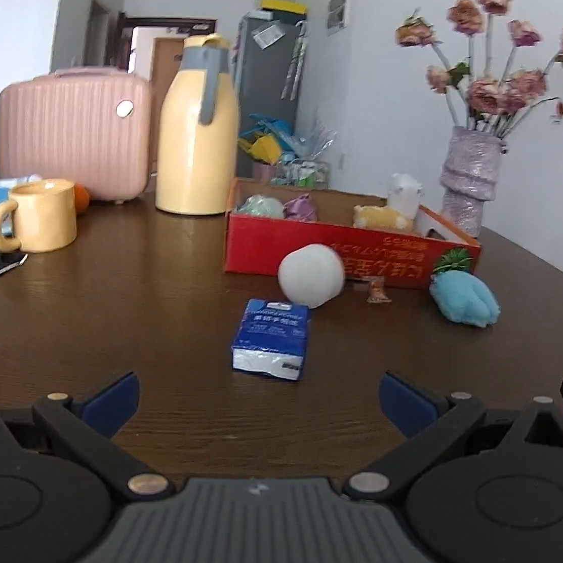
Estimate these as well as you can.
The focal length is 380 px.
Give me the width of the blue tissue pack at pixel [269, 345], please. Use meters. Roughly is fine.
Close to 0.05 m.
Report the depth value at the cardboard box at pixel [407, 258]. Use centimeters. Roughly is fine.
Somewhere near 43 cm.
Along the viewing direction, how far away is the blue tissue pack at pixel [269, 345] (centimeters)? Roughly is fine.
Estimated at 28 cm.
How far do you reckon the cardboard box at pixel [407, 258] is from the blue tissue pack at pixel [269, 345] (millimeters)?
About 245 mm apart.
